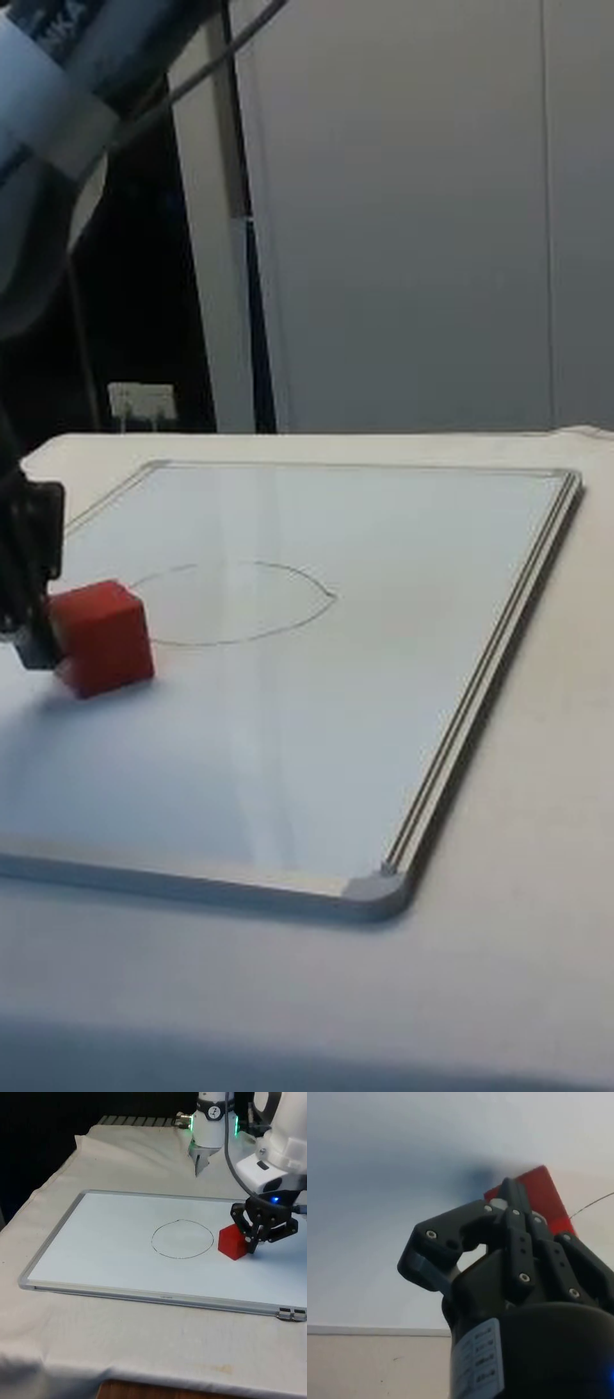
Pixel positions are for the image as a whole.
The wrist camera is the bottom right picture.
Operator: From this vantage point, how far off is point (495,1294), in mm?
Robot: 140 mm
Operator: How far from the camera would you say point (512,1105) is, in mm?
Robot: 238 mm
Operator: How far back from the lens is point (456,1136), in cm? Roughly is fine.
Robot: 25 cm
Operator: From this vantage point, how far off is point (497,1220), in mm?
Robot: 194 mm
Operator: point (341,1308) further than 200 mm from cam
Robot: yes
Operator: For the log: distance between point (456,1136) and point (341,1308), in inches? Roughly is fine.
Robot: 9 in
